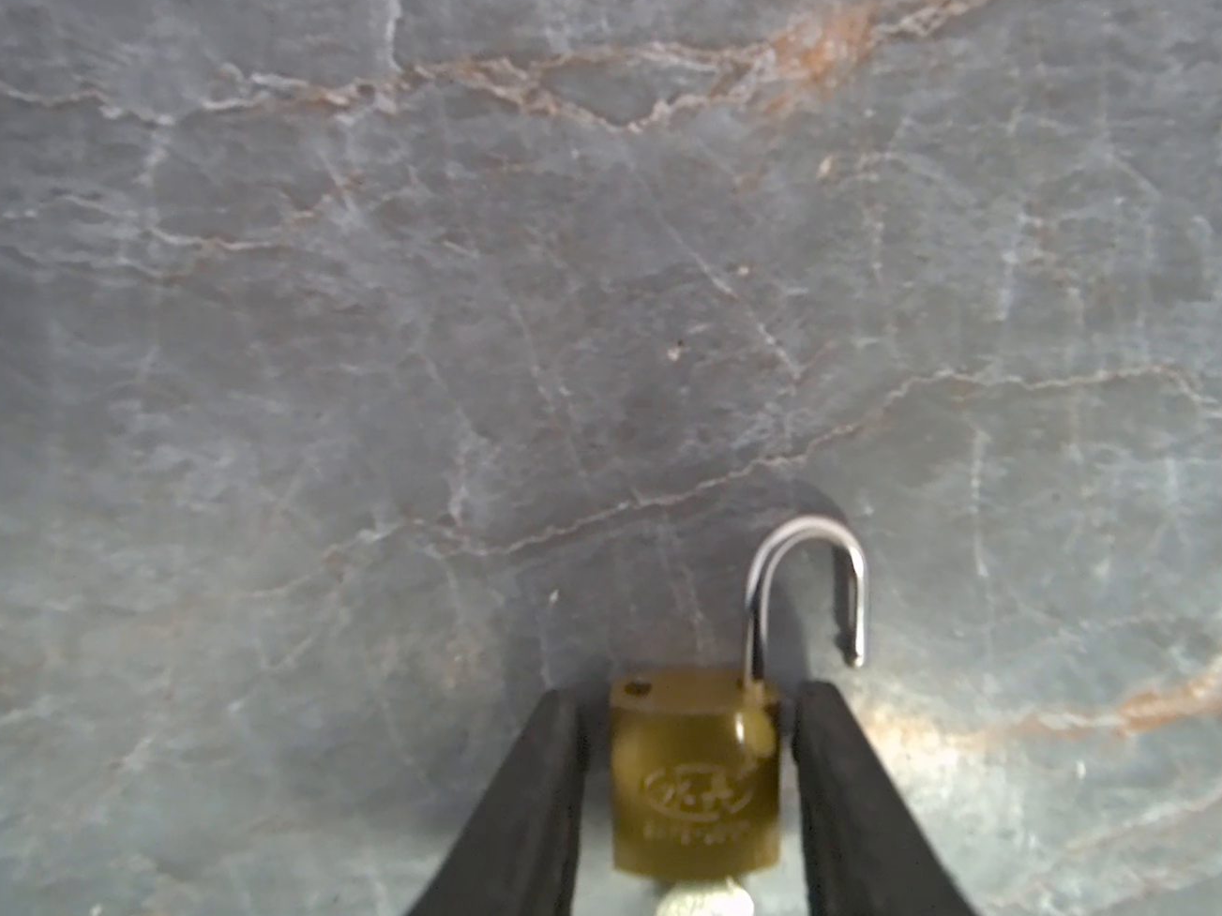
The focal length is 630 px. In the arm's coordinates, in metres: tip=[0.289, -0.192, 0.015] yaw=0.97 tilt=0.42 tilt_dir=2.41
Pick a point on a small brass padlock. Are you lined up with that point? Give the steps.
Small brass padlock: at (692, 787)
Where the gripper would land: (672, 732)
Gap right in the image ≈ 0.002 m
Gap up in the image ≈ -0.005 m
Image right, in the arm's axes = (cos(yaw), sin(yaw)) = (cos(0.97), sin(0.97)) = (0.565, 0.825)
Image up, in the arm's axes = (-sin(yaw), cos(yaw)) = (-0.825, 0.565)
Move = gap right × image right + gap up × image up = 0.002 × (0.565, 0.825) + (-0.005) × (-0.825, 0.565) = (0.005, -0.001) m
Goal = tip + move = (0.289, -0.192) + (0.005, -0.001) = (0.294, -0.193) m
Length of the move = √(0.005² + (-0.001)²) = 0.005 m
Lined up (within 0.02 m)? 0.005 < 0.02, so yes
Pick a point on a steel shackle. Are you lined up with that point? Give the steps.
Steel shackle: at (807, 583)
Where the gripper would land: (672, 732)
Gap right in the image ≈ 0.021 m
Gap up in the image ≈ 0.019 m
Image right, in the arm's axes = (cos(yaw), sin(yaw)) = (cos(0.97), sin(0.97)) = (0.565, 0.825)
Image up, in the arm's axes = (-sin(yaw), cos(yaw)) = (-0.825, 0.565)
Move = gap right × image right + gap up × image up = 0.021 × (0.565, 0.825) + 0.019 × (-0.825, 0.565) = (-0.004, 0.028) m
Goal = tip + move = (0.289, -0.192) + (-0.004, 0.028) = (0.285, -0.164) m
Length of the move = √((-0.004)² + 0.028²) = 0.028 m
Lined up (within 0.02 m)? 0.028 ≥ 0.02, so no
